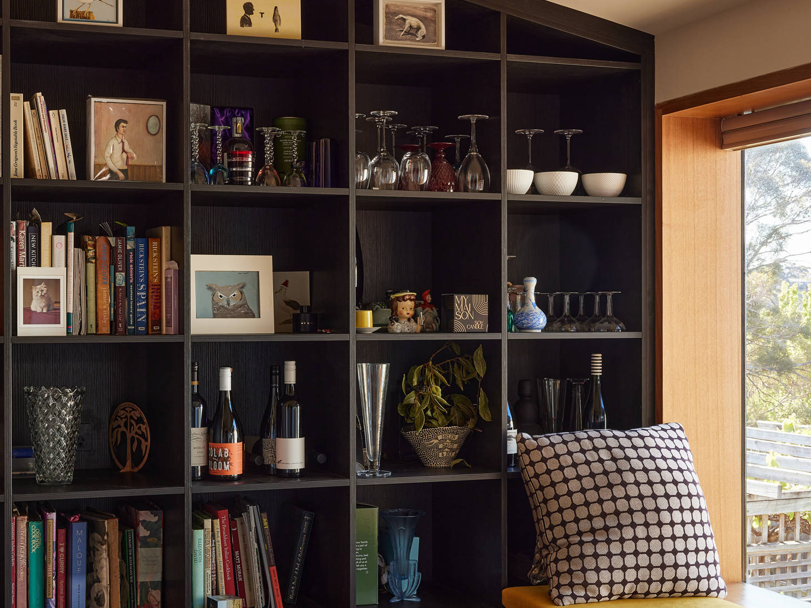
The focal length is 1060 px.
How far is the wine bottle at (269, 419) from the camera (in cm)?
315.8
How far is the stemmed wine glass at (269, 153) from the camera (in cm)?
299.4
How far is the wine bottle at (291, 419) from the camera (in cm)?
304.9
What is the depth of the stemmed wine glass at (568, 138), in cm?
334.5
